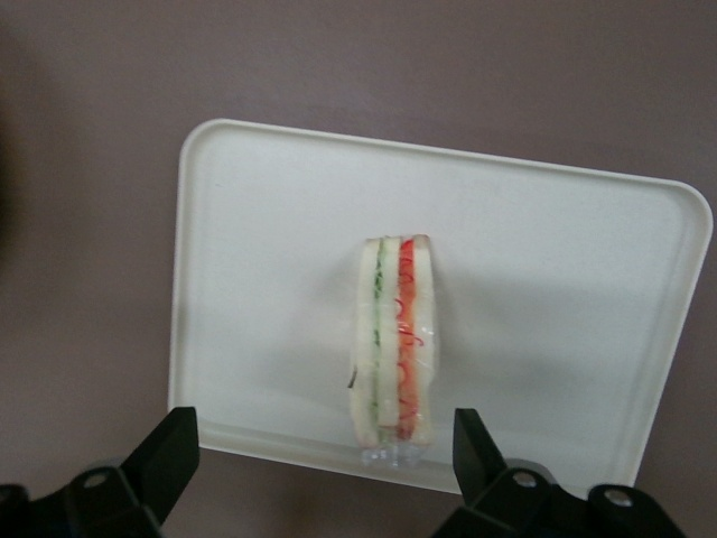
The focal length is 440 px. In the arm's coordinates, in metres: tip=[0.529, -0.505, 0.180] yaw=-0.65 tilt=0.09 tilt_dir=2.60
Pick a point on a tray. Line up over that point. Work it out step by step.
Tray: at (270, 247)
Where the gripper would land: (359, 319)
Error right in the image ≈ -0.073 m
Error up in the image ≈ 0.042 m
Image right, in the arm's axes = (cos(yaw), sin(yaw)) = (cos(-0.65), sin(-0.65)) = (0.796, -0.605)
Image up, in the arm's axes = (-sin(yaw), cos(yaw)) = (0.605, 0.796)
Move = error right × image right + error up × image up = -0.073 × (0.796, -0.605) + 0.042 × (0.605, 0.796) = (-0.033, 0.078) m
Goal = tip + move = (0.529, -0.505) + (-0.033, 0.078) = (0.496, -0.427) m
Distance to move = √((-0.033)² + 0.078²) = 0.085 m
Already lined up (within 0.02 m)? 0.085 ≥ 0.02, so no
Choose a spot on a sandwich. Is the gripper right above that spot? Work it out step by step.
Sandwich: at (396, 343)
Where the gripper would land: (359, 319)
Error right in the image ≈ 0.024 m
Error up in the image ≈ -0.013 m
Image right, in the arm's axes = (cos(yaw), sin(yaw)) = (cos(-0.65), sin(-0.65)) = (0.796, -0.605)
Image up, in the arm's axes = (-sin(yaw), cos(yaw)) = (0.605, 0.796)
Move = error right × image right + error up × image up = 0.024 × (0.796, -0.605) + (-0.013) × (0.605, 0.796) = (0.011, -0.025) m
Goal = tip + move = (0.529, -0.505) + (0.011, -0.025) = (0.540, -0.530) m
Distance to move = √(0.011² + (-0.025)²) = 0.027 m
Lined up (within 0.02 m)? 0.027 ≥ 0.02, so no
